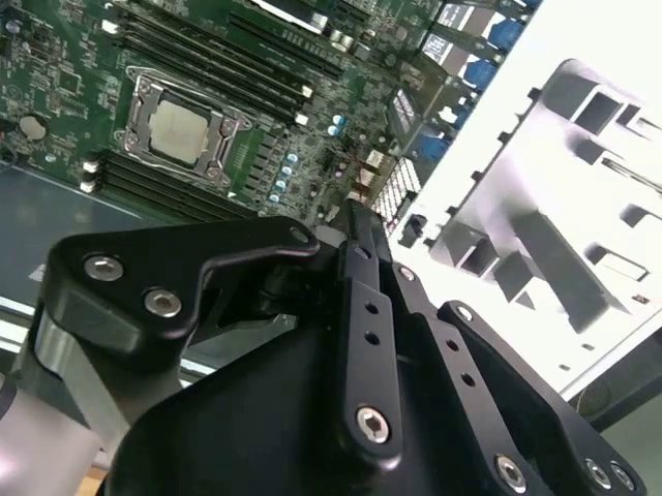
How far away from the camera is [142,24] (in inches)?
11.55

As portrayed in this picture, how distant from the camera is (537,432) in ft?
0.30

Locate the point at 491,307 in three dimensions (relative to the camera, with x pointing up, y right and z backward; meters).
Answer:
(-0.069, 0.178, -0.449)

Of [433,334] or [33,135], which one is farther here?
[33,135]

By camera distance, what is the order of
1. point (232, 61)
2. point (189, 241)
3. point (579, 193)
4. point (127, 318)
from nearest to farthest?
point (127, 318)
point (189, 241)
point (232, 61)
point (579, 193)

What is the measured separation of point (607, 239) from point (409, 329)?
14.86 inches

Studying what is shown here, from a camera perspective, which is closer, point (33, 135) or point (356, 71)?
point (356, 71)

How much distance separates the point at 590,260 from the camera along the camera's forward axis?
1.311 feet

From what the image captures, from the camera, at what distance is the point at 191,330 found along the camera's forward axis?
0.07 metres

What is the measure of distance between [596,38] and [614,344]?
34.4cm

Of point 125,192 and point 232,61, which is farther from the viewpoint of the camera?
point 125,192

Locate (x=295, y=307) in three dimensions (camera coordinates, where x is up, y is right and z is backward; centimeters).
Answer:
(-1.8, -1.0, -11.6)

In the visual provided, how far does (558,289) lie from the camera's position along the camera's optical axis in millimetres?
315

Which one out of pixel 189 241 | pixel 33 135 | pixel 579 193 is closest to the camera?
pixel 189 241

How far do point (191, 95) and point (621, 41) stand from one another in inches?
13.06

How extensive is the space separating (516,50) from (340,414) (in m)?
0.16

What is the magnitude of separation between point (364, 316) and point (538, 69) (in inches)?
5.45

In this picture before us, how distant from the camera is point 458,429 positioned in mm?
74

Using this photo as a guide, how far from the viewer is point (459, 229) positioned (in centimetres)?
39.3

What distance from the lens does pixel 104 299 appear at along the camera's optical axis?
0.07 meters

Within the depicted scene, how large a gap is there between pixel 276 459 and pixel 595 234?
1.379ft

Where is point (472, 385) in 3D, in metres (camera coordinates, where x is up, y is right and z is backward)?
(-0.029, 0.030, -0.084)

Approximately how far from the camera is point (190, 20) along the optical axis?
0.29 m
